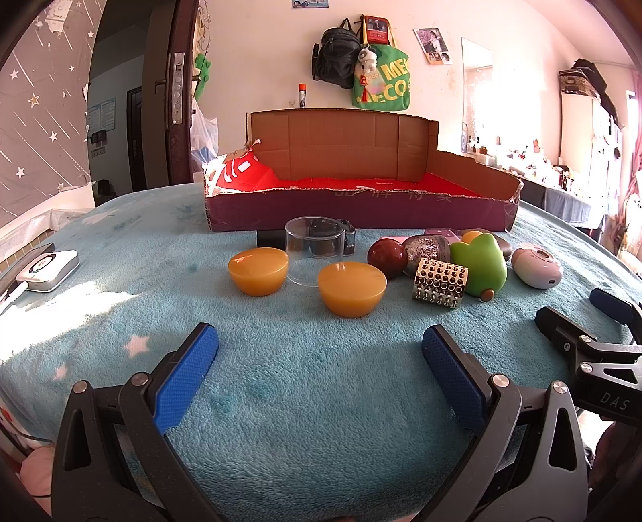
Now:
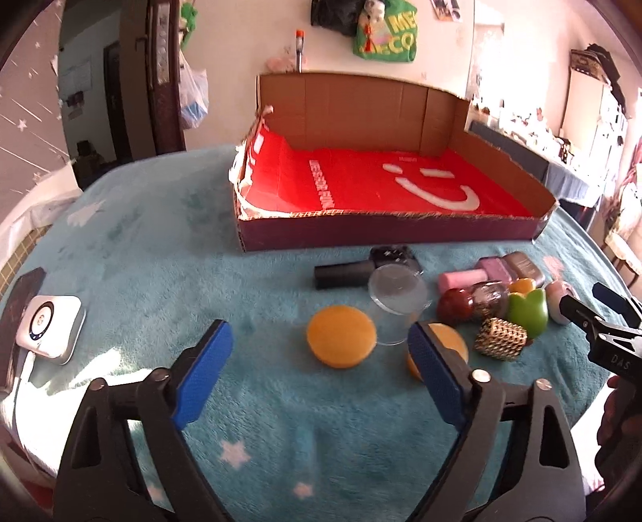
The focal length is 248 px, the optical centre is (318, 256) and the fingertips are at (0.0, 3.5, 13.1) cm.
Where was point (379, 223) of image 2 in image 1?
[320, 200]
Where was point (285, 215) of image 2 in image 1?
[242, 192]
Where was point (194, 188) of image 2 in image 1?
[190, 203]
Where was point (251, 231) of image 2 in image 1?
[215, 208]
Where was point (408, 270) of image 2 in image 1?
[330, 220]
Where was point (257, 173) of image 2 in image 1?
[236, 183]
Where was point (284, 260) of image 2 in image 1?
[241, 235]
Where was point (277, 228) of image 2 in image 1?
[236, 204]
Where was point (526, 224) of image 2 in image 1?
[488, 207]
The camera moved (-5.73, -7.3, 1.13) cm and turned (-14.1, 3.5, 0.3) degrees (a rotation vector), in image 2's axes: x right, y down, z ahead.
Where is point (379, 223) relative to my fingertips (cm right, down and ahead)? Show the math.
Match in image 1: (320, 200)
Lens distortion: small
With the camera's turn undone = (320, 200) rotated by (14.1, -3.5, -0.3) degrees = (304, 130)
Shift in y = 130 - 223 = -93 px
Pixels from centre = 130 - 256 = -126 px
Depth = (focal length * move down - pixels from centre * move ahead) / shift = (248 * (-7.3) - (-126) * 1.13) / (-93) = (-1810.4 - (-142.38)) / (-93) = -1668.02 / (-93) = 17.9 cm
Right of the camera = (x - centre x) * depth / focal length = (379 - 318) * 17.9 / 248 = 4.4 cm
Down from the camera = (y - centre y) * depth / focal length = (223 - 256) * 17.9 / 248 = -2.4 cm
Offset = (right, down, depth) - fingertips = (4.4, -2.4, 17.9) - (0.0, 3.5, 13.1) = (4.4, -5.9, 4.8) cm
If I closed now, would that point be between the fingertips? no
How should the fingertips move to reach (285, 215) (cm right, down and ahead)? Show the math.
Match in image 1: (242, 192)
Lens distortion: small
With the camera's turn undone = (242, 192) rotated by (14.1, -3.5, -0.3) degrees = (216, 119)
Shift in y = 119 - 215 = -96 px
Pixels from centre = 119 - 256 = -137 px
Depth = (focal length * move down - pixels from centre * move ahead) / shift = (248 * (-7.3) - (-137) * 1.13) / (-96) = (-1810.4 - (-154.81)) / (-96) = -1655.59 / (-96) = 17.2 cm
Right of the camera = (x - centre x) * depth / focal length = (285 - 318) * 17.2 / 248 = -2.3 cm
Down from the camera = (y - centre y) * depth / focal length = (215 - 256) * 17.2 / 248 = -2.8 cm
Offset = (right, down, depth) - fingertips = (-2.3, -2.8, 17.2) - (0.0, 3.5, 13.1) = (-2.3, -6.3, 4.1) cm
If I closed now, would that point be between the fingertips? no
